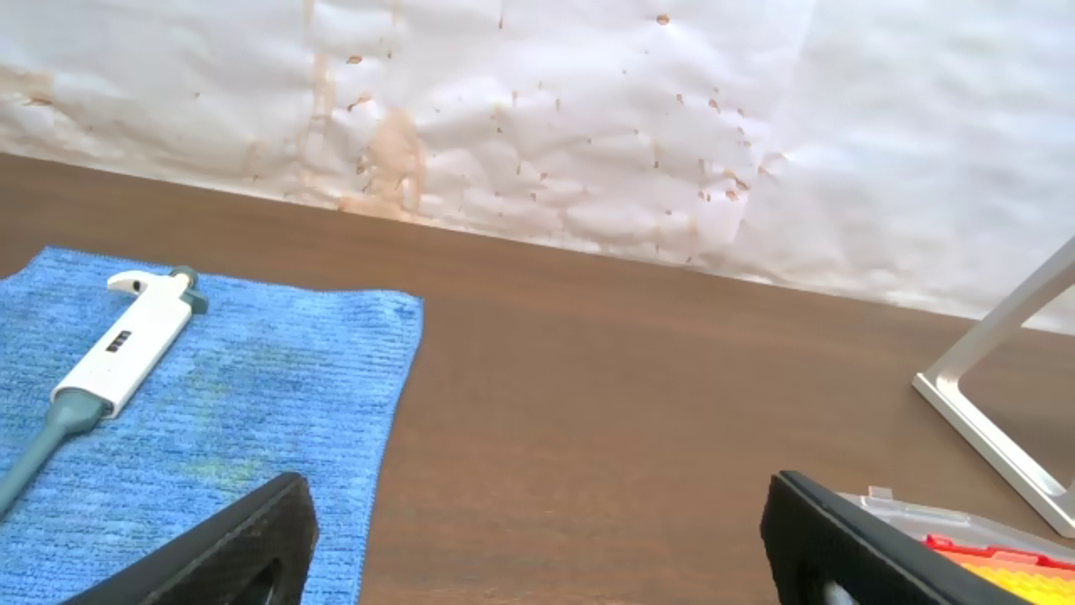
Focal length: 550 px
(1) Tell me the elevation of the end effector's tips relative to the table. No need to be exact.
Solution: 17 centimeters
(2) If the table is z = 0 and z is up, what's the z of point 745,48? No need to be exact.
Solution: 24 centimeters
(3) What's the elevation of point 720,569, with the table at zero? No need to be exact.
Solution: 0 centimeters
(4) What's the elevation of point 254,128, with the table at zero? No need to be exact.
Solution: 7 centimeters
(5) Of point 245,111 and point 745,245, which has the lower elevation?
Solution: point 745,245
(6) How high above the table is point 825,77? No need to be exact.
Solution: 23 centimeters
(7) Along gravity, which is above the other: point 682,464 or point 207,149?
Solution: point 207,149
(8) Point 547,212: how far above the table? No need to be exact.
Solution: 4 centimeters
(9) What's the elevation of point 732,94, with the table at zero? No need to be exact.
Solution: 19 centimeters
